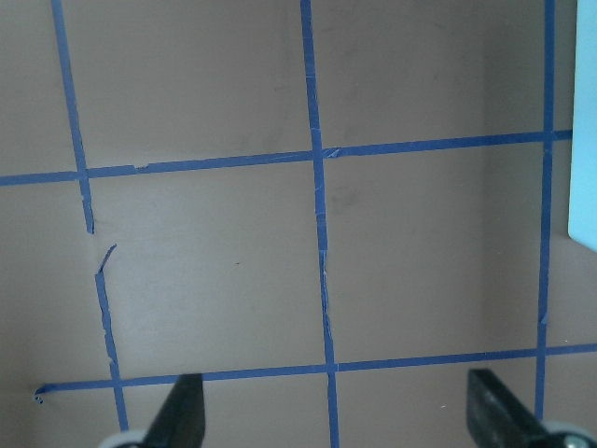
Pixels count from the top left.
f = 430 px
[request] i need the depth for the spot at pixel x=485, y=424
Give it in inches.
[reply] 5.1
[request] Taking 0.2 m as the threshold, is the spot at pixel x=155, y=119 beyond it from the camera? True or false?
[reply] true
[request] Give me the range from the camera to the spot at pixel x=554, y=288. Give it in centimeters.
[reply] 47.7
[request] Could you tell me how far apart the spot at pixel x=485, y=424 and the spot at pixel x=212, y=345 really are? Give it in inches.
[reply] 15.8
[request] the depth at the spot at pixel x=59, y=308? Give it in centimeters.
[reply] 47.9
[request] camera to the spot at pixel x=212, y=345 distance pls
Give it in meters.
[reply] 0.489
